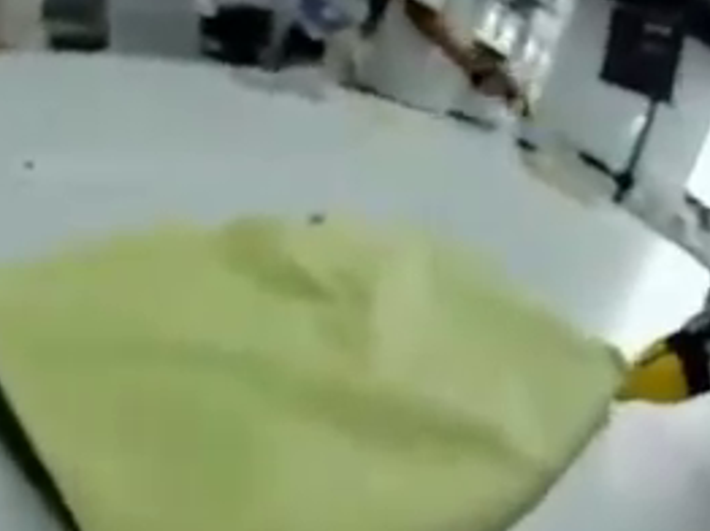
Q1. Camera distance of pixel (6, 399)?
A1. About 0.160 m

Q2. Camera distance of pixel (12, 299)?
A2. About 0.194 m

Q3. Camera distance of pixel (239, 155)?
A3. About 0.527 m

